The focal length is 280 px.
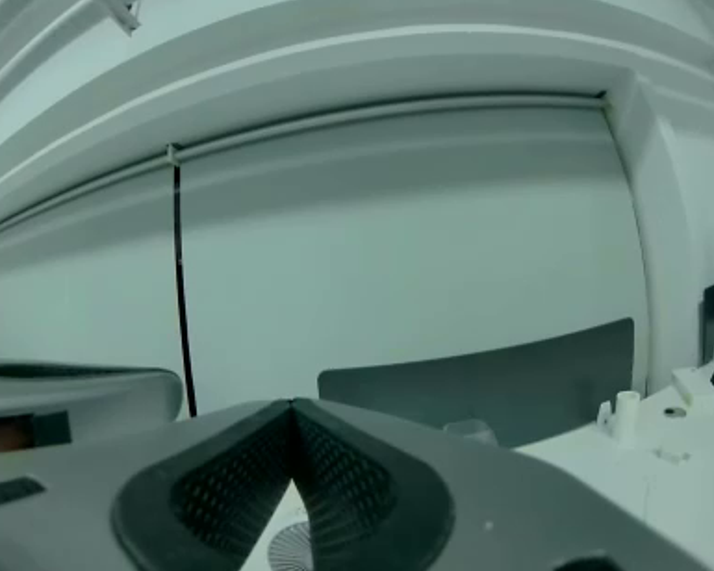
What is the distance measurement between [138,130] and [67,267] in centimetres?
75.1

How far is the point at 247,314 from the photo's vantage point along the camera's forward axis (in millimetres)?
842

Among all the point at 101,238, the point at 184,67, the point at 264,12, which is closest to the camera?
the point at 264,12

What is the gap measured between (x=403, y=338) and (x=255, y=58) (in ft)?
3.232

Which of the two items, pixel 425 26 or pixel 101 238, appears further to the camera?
pixel 101 238

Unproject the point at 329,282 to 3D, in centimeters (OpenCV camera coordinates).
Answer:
(-8.3, -0.8, 84.2)

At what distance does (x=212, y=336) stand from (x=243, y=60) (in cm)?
92.3

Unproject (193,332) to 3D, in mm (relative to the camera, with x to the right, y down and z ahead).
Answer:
(-547, 170, 843)

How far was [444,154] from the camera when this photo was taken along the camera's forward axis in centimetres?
85.5

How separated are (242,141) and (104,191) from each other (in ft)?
2.260

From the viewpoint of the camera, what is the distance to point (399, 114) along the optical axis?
0.853m

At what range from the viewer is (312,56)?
655mm

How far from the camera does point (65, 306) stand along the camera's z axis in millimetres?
843

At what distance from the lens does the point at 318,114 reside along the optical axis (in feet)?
2.757

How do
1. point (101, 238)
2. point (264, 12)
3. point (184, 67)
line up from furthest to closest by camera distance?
point (101, 238) > point (184, 67) > point (264, 12)

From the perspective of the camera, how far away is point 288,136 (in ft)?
2.827

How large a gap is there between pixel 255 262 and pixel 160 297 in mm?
398

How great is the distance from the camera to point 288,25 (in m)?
0.641

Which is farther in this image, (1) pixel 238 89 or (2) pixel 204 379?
(2) pixel 204 379

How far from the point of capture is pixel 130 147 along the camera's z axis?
2.460 feet

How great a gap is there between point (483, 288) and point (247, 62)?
1009mm

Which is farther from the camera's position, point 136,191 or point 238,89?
point 136,191

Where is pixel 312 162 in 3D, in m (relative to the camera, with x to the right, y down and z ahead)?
(-0.137, -0.405, 0.857)
